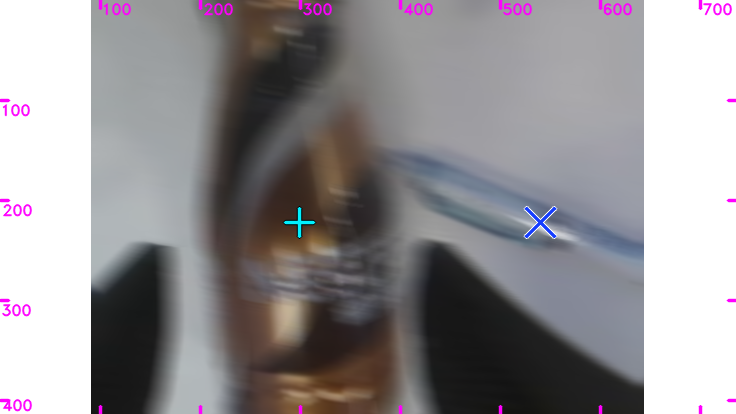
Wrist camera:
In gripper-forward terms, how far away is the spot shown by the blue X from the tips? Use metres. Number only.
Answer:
0.076
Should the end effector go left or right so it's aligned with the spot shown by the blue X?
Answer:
right
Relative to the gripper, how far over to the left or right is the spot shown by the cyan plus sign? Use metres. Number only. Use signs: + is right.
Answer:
0.002
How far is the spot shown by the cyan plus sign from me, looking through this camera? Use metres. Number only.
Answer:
0.154
